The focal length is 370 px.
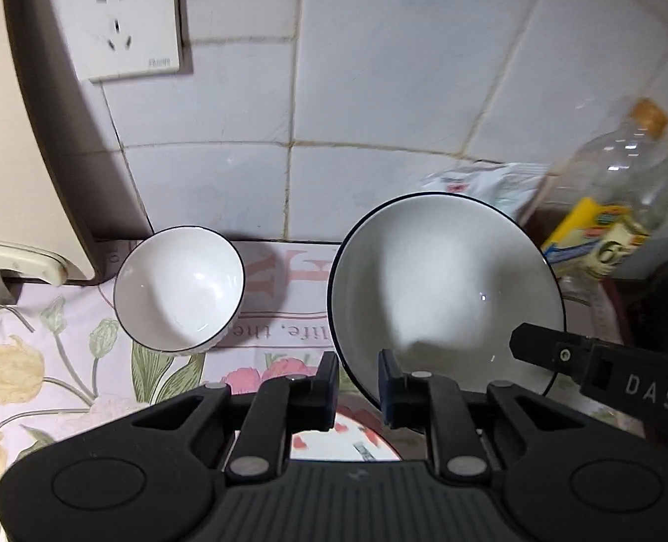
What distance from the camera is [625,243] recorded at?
31.9 centimetres

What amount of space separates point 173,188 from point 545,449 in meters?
0.344

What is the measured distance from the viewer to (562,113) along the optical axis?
0.825 ft

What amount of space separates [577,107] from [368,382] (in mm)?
282

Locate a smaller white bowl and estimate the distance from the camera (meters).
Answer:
[178,289], 0.338 meters

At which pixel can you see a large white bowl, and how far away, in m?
[446,289], 0.201 m

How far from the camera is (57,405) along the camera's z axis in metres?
0.267

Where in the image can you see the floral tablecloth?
[29,354]

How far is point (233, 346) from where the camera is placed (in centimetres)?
32.5

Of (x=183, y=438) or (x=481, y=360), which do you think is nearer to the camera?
(x=183, y=438)

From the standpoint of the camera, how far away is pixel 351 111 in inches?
10.33

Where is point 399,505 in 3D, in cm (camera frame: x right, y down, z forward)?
(1.0, 3.7, 5.0)

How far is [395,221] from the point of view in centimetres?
19.3

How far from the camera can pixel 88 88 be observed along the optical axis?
212mm

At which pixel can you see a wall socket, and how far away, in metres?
[123, 17], 0.167 metres

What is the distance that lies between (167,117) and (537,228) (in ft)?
1.208

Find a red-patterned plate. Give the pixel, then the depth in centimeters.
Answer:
(346, 446), 26.1 centimeters

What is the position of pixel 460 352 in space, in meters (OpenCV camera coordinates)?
(0.069, 0.045, 0.192)

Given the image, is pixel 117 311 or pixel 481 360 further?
pixel 117 311

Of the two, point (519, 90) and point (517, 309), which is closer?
point (517, 309)

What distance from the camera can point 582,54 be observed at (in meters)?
0.199

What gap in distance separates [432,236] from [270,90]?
6.15 inches

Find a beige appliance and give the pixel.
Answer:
(29, 115)
